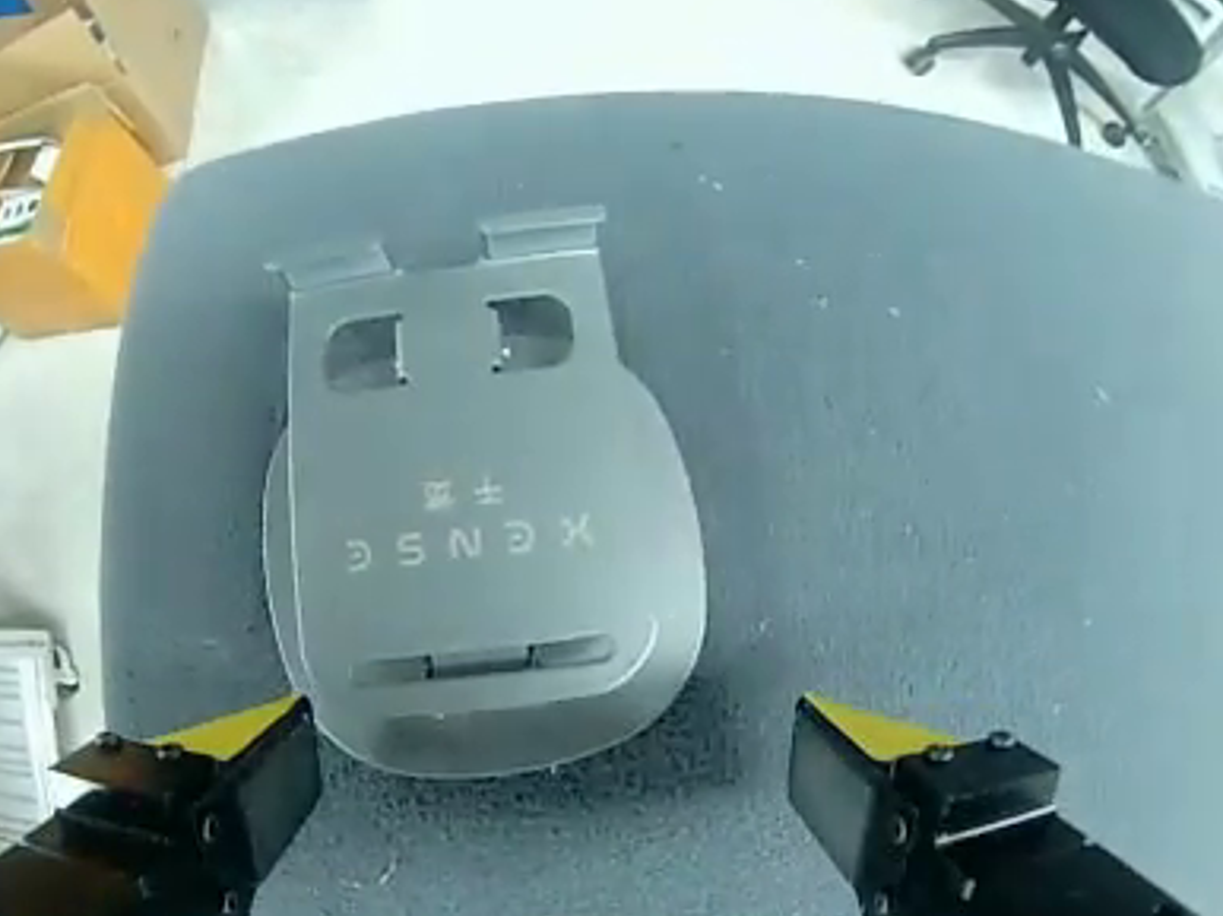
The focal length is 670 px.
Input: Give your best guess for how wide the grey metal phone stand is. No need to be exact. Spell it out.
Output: Eighty-six millimetres
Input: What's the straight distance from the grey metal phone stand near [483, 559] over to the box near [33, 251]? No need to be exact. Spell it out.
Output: One thousand twelve millimetres
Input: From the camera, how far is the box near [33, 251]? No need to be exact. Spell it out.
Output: Seven hundred five millimetres
